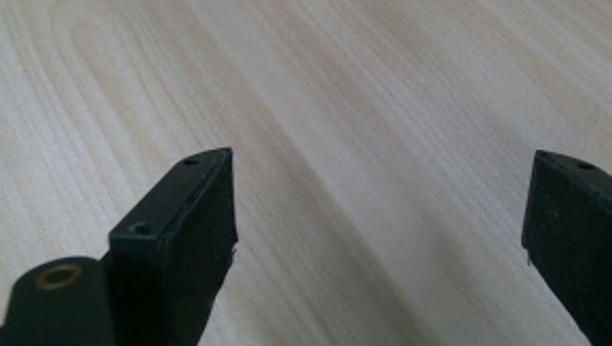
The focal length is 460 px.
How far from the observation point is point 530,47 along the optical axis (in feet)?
0.480

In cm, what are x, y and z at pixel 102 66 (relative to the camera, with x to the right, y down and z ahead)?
(-6.8, -3.6, 15.5)

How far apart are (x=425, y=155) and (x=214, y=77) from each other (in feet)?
0.239

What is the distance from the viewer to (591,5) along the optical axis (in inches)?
5.86

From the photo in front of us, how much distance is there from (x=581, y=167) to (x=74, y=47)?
15.6cm

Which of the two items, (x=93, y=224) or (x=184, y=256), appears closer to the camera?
(x=184, y=256)

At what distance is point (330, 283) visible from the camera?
0.132 m

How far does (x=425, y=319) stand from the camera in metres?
0.127

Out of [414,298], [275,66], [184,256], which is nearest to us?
[184,256]

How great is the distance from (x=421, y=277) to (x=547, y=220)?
49 mm

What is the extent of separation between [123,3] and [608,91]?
0.548 feet

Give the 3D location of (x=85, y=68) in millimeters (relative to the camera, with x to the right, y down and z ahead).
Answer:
(-73, -35, 156)

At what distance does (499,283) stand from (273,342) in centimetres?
6.5

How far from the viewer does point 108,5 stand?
162mm

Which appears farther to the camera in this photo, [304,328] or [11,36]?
[11,36]

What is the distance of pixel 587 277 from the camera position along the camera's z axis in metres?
0.076

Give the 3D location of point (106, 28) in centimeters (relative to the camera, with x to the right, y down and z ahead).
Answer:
(-6.9, -5.0, 15.9)

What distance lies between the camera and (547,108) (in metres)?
0.140

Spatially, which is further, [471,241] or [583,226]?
[471,241]

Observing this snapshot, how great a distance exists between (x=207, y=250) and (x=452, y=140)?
0.287 ft

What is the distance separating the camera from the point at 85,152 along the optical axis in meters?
0.148

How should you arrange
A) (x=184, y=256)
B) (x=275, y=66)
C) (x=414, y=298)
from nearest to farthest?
(x=184, y=256) → (x=414, y=298) → (x=275, y=66)

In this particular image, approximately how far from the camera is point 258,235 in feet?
0.448
